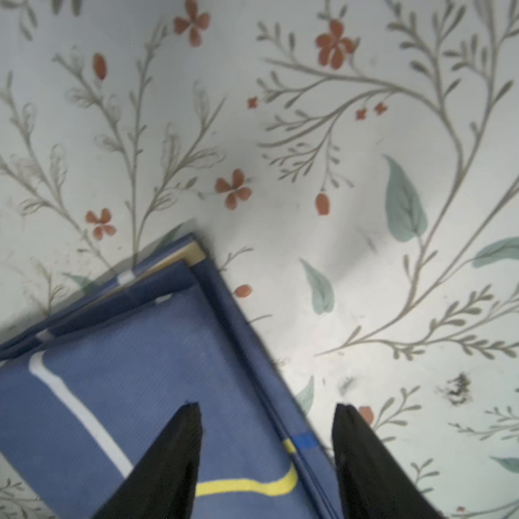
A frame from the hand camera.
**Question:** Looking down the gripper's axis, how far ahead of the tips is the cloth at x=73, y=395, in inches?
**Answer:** 1.5 in.

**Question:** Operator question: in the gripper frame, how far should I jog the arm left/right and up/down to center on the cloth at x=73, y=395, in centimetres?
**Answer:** Left: 9.9 cm, down: 3.5 cm.

